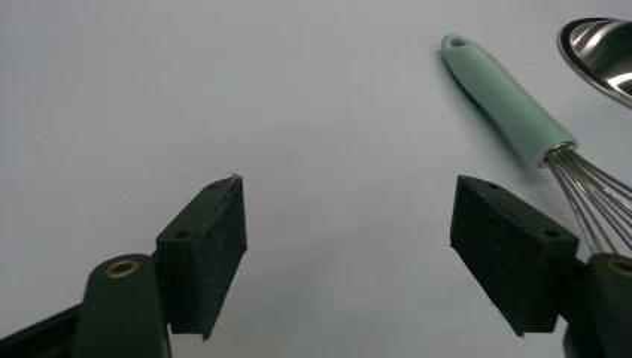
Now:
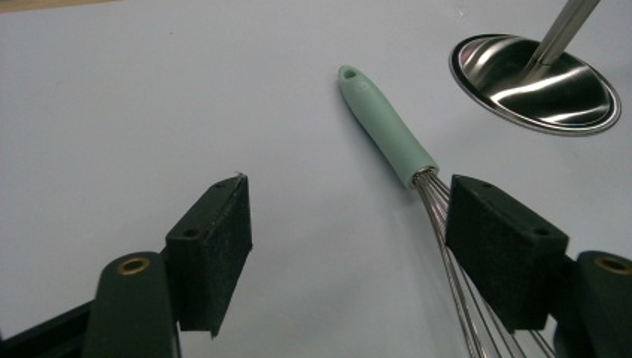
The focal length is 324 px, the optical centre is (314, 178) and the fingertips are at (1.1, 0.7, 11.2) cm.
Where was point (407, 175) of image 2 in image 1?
[535, 152]
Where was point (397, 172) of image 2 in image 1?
[519, 150]
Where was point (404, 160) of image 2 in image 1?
[531, 136]
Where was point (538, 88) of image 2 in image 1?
out of view
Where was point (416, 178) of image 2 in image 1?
[550, 155]
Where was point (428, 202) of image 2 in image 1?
[564, 181]
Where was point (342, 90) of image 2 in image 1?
[446, 60]
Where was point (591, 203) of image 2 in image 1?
out of view
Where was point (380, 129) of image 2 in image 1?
[500, 100]
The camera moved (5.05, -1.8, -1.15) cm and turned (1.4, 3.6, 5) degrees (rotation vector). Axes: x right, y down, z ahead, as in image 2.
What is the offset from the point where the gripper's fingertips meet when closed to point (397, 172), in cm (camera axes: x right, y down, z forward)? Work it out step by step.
In image 1: (519, 150)
Lens distortion: small
Corrected for the turn = (519, 150) rotated by (-1.4, -3.6, -5) degrees = (488, 143)
Disparity in x = 488 - 397 = 91 px
Pixels from centre = 488 - 314 = 174 px
Depth = (focal length * move right - pixels from centre * move ahead) / disparity = (324 * 5.05 - 174 * (-1.15)) / 91 = (1636.2 - (-200.1)) / 91 = 1836.3 / 91 = 20.2 cm
Right of the camera = (x - centre x) * depth / focal length = (397 - 314) * 20.2 / 324 = 5.2 cm
Down from the camera = (y - centre y) * depth / focal length = (172 - 178) * 20.2 / 324 = -0.4 cm
Offset = (right, down, depth) - fingertips = (5.2, -0.4, 20.2) - (1.1, 0.7, 11.2) = (4.1, -1.1, 9.0) cm
Between the fingers? no
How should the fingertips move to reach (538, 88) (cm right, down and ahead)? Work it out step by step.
In image 1: out of view, so can't triangulate
Estimated depth ≈ 27.2 cm
Right of the camera ≈ 19.1 cm
Down from the camera ≈ -7.6 cm
Offset = (right, down, depth) - fingertips = (19.1, -7.6, 27.2) - (1.1, 0.7, 11.2) = (18.0, -8.3, 16.0) cm
Between the fingers? no
